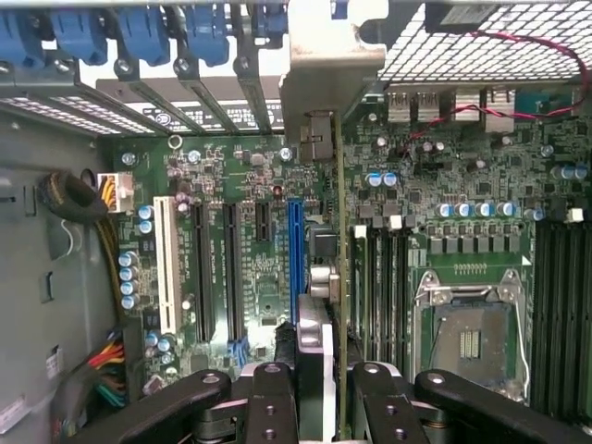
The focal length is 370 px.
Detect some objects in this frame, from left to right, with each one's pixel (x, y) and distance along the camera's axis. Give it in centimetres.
1. blue plastic clip: [20, 45]; 11.0 cm
2. blue plastic clip: [79, 32]; 10.8 cm
3. blue plastic clip: [144, 34]; 10.8 cm
4. white expansion slot: [168, 268]; 22.5 cm
5. black expansion slot: [203, 304]; 23.7 cm
6. blue plastic clip: [205, 24]; 10.8 cm
7. black memory slot: [234, 291]; 23.7 cm
8. black expansion slot: [263, 215]; 22.7 cm
9. blue plastic clip: [270, 20]; 11.3 cm
10. blue expansion slot: [295, 206]; 22.9 cm
11. black memory slot: [372, 257]; 23.5 cm
12. black memory slot: [388, 290]; 23.8 cm
13. black memory slot: [401, 305]; 23.8 cm
14. green computer motherboard: [441, 259]; 23.9 cm
15. black memory slot: [543, 265]; 23.9 cm
16. black expansion slot: [562, 301]; 24.3 cm
17. black memory slot: [573, 287]; 24.2 cm

